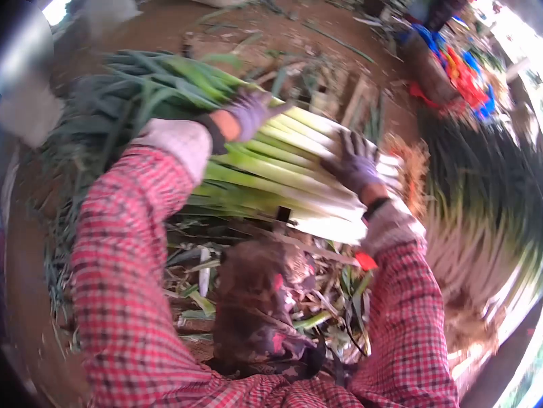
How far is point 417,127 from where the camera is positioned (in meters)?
0.836

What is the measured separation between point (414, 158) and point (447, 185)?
519 mm

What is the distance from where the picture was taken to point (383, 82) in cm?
92.0

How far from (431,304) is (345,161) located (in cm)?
32.7

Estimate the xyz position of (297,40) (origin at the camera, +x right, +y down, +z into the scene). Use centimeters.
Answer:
(14.3, -101.5, 99.3)

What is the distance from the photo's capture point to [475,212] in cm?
55.0

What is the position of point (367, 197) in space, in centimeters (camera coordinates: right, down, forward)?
(17.2, -1.2, 34.9)

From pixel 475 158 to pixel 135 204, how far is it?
1145 millimetres

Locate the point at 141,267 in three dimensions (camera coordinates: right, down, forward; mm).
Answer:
(-110, 52, 144)

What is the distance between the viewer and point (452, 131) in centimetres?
71.8

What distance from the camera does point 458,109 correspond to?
77.5 centimetres

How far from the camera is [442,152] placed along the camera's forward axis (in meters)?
0.752

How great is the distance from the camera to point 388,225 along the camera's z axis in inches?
11.33

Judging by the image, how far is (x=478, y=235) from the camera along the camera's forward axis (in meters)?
0.521

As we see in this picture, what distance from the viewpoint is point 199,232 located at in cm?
72.9
